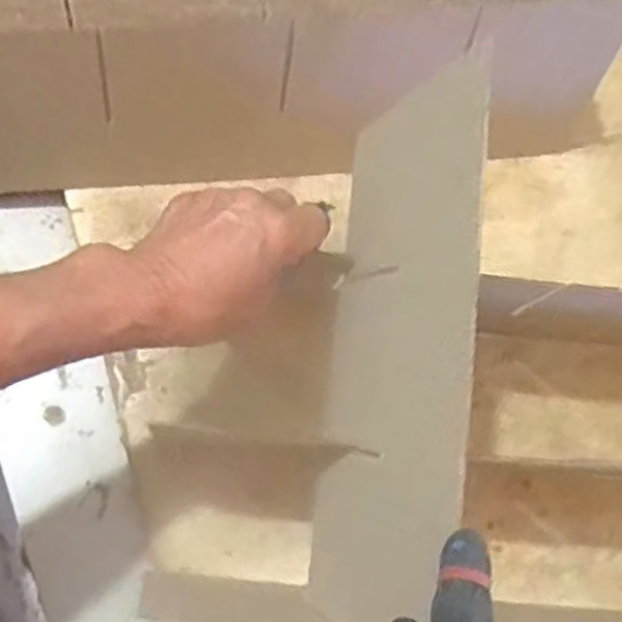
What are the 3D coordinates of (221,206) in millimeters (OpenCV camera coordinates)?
(-45, -51, 386)

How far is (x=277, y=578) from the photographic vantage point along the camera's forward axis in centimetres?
49.3

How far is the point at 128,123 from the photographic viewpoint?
533mm

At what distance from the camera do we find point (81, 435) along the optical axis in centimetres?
53.2

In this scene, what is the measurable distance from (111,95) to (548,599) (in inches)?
17.27

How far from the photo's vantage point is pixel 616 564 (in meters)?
0.55

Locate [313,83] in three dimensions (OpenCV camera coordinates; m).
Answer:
(-0.002, -0.149, 0.532)

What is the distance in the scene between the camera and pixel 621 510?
0.57 metres

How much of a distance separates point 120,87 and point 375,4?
6.55 inches

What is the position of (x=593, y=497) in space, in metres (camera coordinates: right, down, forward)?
(0.190, 0.130, 0.561)

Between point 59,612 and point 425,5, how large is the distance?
457mm

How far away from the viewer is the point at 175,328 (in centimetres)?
36.3

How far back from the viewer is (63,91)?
502 millimetres

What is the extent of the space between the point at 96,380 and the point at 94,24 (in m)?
0.24

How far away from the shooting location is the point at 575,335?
0.58 meters

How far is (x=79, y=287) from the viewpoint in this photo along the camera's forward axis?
0.34m

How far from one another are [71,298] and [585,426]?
399mm

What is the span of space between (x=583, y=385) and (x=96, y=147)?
39.4 centimetres
